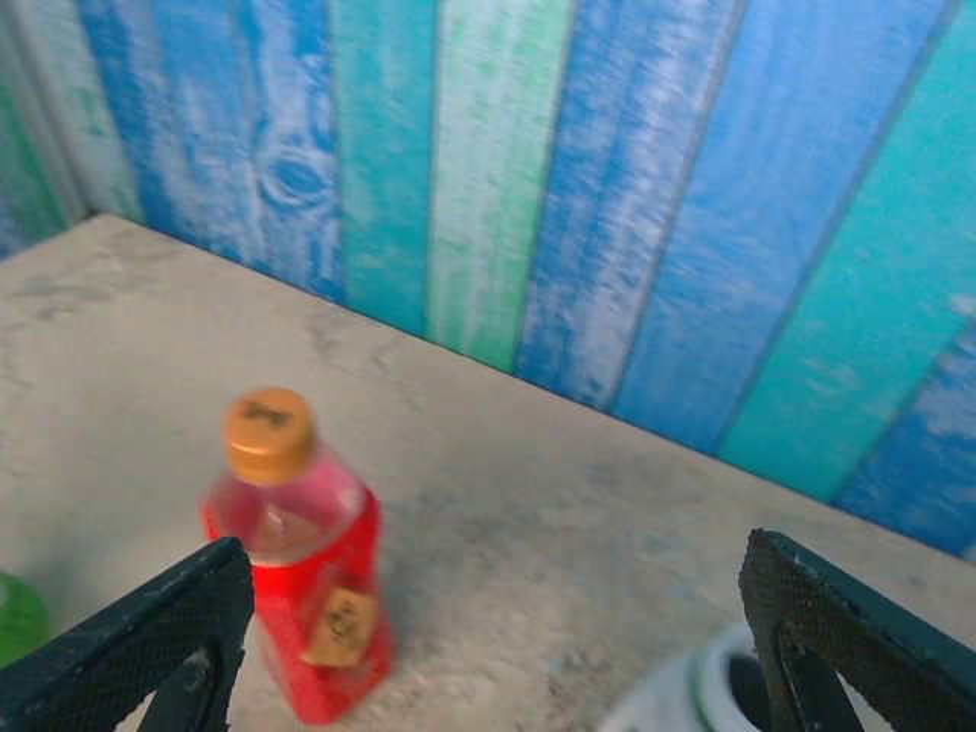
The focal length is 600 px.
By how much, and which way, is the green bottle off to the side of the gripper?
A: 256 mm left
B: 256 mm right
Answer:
A
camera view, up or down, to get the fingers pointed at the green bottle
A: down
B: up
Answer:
A
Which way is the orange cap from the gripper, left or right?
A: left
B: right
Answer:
A
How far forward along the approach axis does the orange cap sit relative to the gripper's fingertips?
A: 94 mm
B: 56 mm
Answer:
A
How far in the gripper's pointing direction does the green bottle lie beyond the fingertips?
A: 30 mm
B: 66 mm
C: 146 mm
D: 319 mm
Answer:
C
